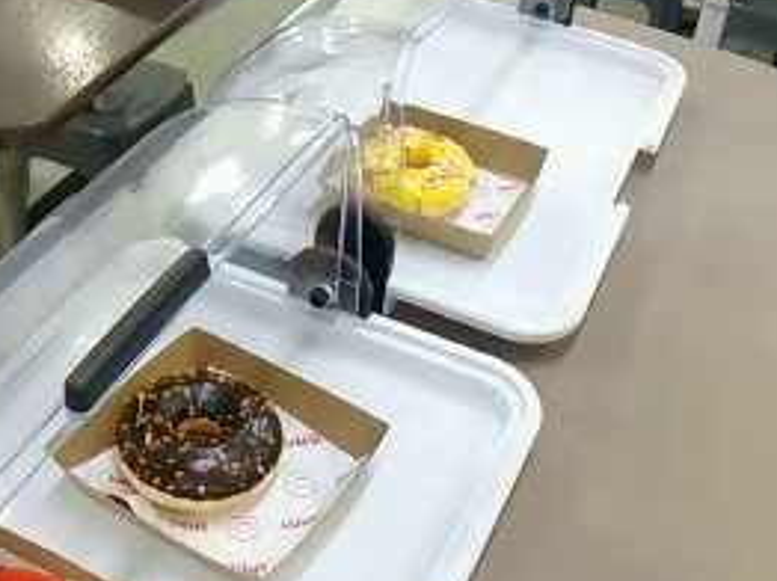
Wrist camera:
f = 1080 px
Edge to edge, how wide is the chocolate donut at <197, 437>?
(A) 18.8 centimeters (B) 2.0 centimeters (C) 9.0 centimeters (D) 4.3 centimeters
C
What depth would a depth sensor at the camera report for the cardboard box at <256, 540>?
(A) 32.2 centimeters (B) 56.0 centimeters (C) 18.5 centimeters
B
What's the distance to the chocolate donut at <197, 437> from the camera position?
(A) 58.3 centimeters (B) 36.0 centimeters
A
